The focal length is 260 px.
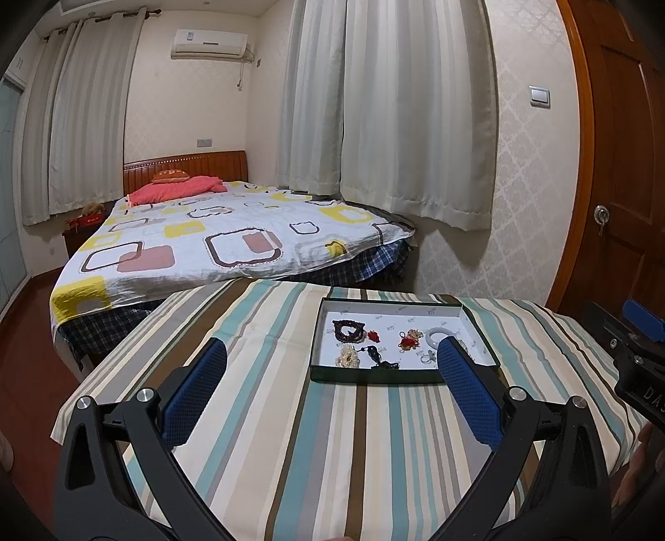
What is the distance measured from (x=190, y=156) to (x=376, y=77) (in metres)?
2.054

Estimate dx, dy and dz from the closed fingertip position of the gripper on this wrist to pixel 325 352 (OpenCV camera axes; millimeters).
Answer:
(-14, 113, 309)

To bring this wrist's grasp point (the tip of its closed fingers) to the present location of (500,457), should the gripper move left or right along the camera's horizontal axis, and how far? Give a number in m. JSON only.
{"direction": "right", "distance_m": 0.044}

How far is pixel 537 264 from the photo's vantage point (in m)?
0.775

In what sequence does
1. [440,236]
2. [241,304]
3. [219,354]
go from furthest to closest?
[440,236]
[241,304]
[219,354]

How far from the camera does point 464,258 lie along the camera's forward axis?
3.401 ft

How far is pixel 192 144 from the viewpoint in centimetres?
217.3

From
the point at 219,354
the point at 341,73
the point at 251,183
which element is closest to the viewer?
the point at 219,354

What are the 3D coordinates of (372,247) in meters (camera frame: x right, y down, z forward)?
(0.164, -0.088, 1.072)

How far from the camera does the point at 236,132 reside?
2440mm

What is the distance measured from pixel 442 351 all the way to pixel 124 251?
93.9cm

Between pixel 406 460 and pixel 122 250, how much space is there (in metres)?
0.969

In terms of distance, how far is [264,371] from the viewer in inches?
15.16

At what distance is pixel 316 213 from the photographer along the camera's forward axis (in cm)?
120.7

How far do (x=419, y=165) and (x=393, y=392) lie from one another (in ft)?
3.201

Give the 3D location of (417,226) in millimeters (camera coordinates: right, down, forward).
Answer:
(410, -205, 1192)

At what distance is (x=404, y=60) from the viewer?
84.8cm

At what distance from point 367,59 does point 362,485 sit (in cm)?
157.8

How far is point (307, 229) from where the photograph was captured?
1021mm

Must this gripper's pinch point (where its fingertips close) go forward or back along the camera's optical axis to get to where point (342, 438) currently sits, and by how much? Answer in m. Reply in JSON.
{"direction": "forward", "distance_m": 0.150}

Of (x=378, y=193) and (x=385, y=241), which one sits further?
(x=378, y=193)

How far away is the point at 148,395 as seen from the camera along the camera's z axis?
61mm

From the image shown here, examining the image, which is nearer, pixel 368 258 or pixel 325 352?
pixel 325 352

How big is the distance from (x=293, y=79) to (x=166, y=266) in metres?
1.634

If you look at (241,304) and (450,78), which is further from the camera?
(450,78)

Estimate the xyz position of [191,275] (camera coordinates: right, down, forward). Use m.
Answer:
(-0.398, 0.020, 0.645)

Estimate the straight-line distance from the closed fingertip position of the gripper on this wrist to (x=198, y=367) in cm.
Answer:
6.9
